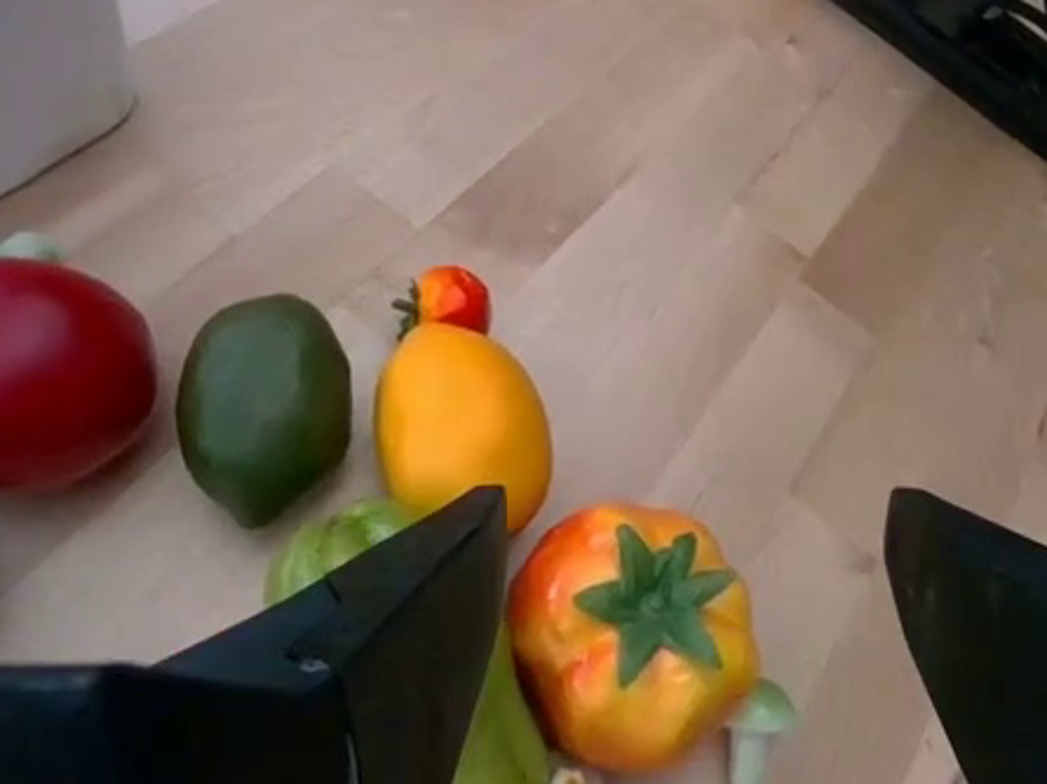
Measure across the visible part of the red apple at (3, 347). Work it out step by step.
Actual span ≈ 6.5 cm
Edge pixels: (3, 259), (3, 489)
Apparent span = 489 - 259 = 230 px
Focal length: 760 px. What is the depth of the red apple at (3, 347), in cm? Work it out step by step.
Depth = focal length * actual span / apparent span = 760 * 6.5 / 230 = 21.5 cm
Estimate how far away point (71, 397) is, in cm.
21.1
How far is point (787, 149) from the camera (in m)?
0.409
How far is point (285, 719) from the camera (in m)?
0.057
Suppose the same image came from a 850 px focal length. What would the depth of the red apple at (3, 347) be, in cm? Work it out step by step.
Depth = focal length * actual span / apparent span = 850 * 6.5 / 230 = 24.0 cm
